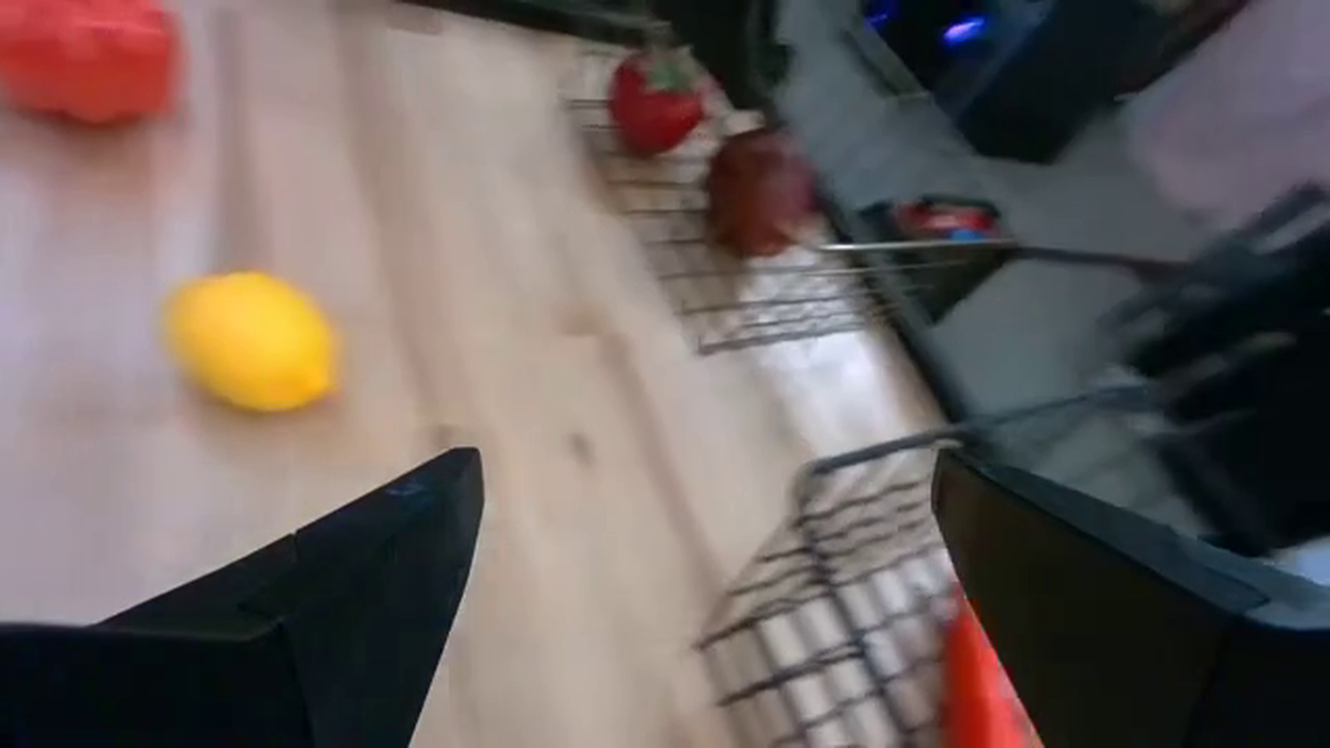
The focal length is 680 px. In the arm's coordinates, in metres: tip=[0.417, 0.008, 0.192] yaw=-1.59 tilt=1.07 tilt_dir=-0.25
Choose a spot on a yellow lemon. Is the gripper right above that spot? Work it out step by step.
Yellow lemon: pixel (252, 339)
Going straight down, the gripper lands at: (486, 726)
Error right in the image ≈ -0.117 m
Error up in the image ≈ 0.115 m
Image right, in the arm's axes = (cos(yaw), sin(yaw)) = (cos(-1.59), sin(-1.59)) = (-0.019, -1.000)
Image up, in the arm's axes = (-sin(yaw), cos(yaw)) = (1.000, -0.019)
Move = error right * image right + error up * image up = -0.117 * (-0.019, -1.000) + 0.115 * (1.000, -0.019) = (0.117, 0.115) m
Goal = tip + move = (0.417, 0.008) + (0.117, 0.115) = (0.534, 0.123) m
Distance to move = sqrt(0.117^2 + 0.115^2) = 0.164 m
Lined up (within 0.02 m)? 0.164 >= 0.02, so no
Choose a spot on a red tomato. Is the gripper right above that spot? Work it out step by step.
Red tomato: pixel (653, 94)
Going straight down, the gripper lands at: (486, 726)
Error right in the image ≈ 0.039 m
Error up in the image ≈ 0.374 m
Image right, in the arm's axes = (cos(yaw), sin(yaw)) = (cos(-1.59), sin(-1.59)) = (-0.019, -1.000)
Image up, in the arm's axes = (-sin(yaw), cos(yaw)) = (1.000, -0.019)
Move = error right * image right + error up * image up = 0.039 * (-0.019, -1.000) + 0.374 * (1.000, -0.019) = (0.373, -0.046) m
Goal = tip + move = (0.417, 0.008) + (0.373, -0.046) = (0.790, -0.038) m
Distance to move = sqrt(0.373^2 + (-0.046)^2) = 0.376 m
Lined up (within 0.02 m)? 0.376 >= 0.02, so no
